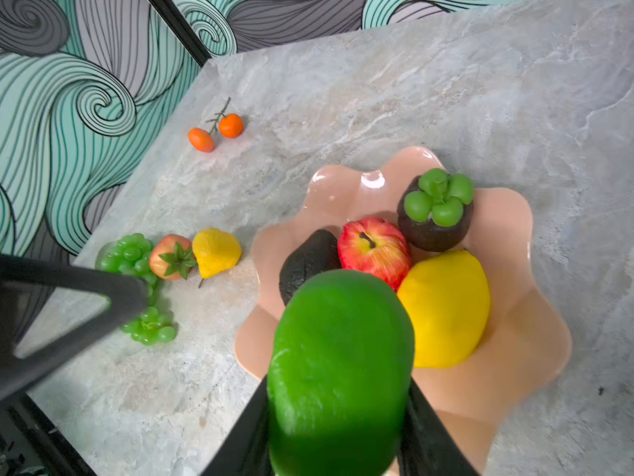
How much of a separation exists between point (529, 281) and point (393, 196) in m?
0.134

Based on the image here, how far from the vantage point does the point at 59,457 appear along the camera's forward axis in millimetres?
356

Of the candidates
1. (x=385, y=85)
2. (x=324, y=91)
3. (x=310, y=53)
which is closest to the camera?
(x=385, y=85)

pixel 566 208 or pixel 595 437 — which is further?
pixel 566 208

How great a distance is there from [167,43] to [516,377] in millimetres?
869

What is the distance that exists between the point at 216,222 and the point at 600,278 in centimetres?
44.3

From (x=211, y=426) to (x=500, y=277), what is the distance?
0.307 m

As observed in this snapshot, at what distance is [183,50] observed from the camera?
697mm

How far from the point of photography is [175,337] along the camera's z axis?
359 mm

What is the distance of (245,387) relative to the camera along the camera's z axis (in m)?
0.290

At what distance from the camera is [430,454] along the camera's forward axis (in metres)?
0.061

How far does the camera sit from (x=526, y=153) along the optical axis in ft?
0.868

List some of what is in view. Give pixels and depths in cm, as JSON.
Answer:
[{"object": "small yellow fruit", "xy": [215, 251], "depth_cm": 33.2}, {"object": "strawberry", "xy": [171, 257], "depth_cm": 36.2}, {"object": "salmon fruit bowl", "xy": [522, 329], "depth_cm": 17.0}, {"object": "yellow lemon", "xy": [445, 308], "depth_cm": 17.3}]

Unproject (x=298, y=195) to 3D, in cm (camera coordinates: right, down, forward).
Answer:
(-2.4, -5.5, 37.4)

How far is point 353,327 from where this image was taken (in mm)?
76

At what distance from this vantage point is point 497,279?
0.196 m

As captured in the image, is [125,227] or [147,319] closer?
[147,319]

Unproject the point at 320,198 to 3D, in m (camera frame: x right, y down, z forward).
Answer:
(0.005, -0.039, 0.285)
